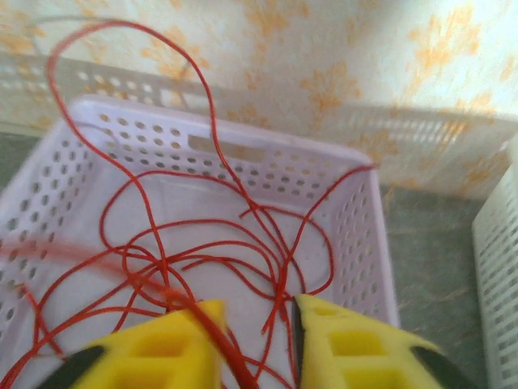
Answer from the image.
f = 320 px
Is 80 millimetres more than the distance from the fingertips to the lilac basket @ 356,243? no
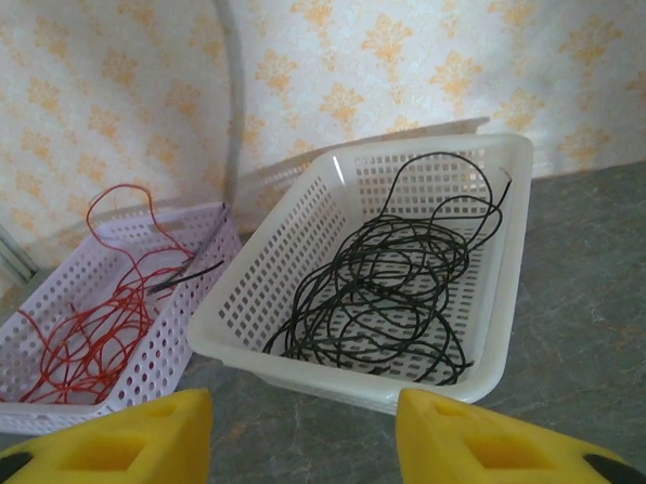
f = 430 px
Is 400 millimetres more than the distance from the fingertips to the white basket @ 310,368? yes
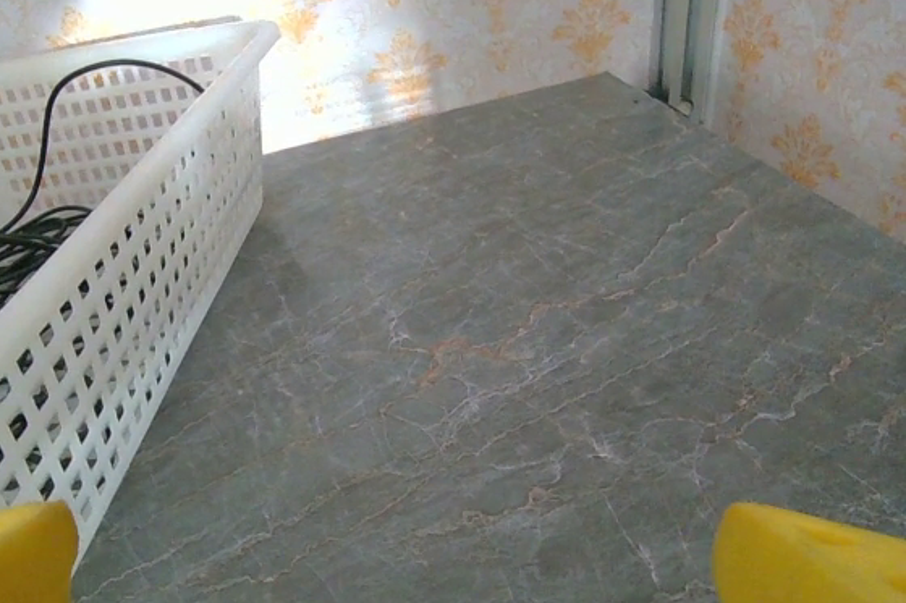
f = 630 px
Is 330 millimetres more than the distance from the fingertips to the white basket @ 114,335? yes
